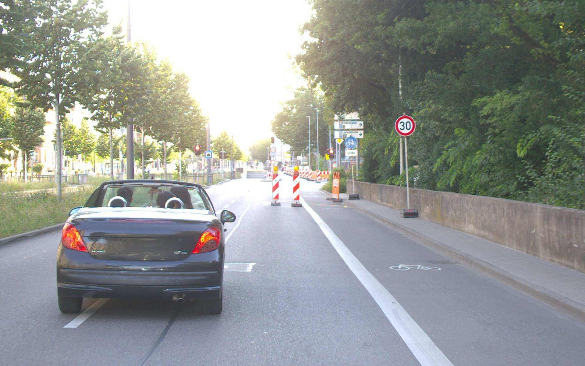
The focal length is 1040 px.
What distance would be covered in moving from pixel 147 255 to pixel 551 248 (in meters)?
8.16

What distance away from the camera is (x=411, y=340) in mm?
9335

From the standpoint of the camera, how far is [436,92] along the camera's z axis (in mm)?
32675

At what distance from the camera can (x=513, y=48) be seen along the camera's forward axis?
84.7 feet

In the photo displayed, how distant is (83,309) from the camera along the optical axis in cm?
1035

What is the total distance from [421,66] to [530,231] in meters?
19.1

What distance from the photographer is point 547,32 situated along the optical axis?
22.8m

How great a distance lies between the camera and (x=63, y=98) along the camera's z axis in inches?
1239

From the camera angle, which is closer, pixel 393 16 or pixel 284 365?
pixel 284 365

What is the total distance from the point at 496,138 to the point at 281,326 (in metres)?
15.9

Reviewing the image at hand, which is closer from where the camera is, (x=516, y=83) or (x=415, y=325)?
(x=415, y=325)

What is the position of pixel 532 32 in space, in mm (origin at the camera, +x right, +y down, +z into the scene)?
(5315, -3191, 22909)

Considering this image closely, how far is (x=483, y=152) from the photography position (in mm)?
25558

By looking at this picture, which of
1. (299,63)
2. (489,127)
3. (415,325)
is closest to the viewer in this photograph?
(415,325)

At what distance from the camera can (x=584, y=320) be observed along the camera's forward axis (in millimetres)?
10622

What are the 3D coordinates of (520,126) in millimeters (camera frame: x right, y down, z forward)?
(4833, -1099, 21959)

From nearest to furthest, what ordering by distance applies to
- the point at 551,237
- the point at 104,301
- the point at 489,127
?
1. the point at 104,301
2. the point at 551,237
3. the point at 489,127

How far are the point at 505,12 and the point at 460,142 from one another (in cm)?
424

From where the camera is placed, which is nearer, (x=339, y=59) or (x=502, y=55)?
(x=502, y=55)

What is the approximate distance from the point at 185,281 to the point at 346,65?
33574 millimetres

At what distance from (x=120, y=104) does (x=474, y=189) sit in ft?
63.1

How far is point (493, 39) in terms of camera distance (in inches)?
1076

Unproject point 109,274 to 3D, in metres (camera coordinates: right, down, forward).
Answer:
(-1.69, 0.88, 9.74)
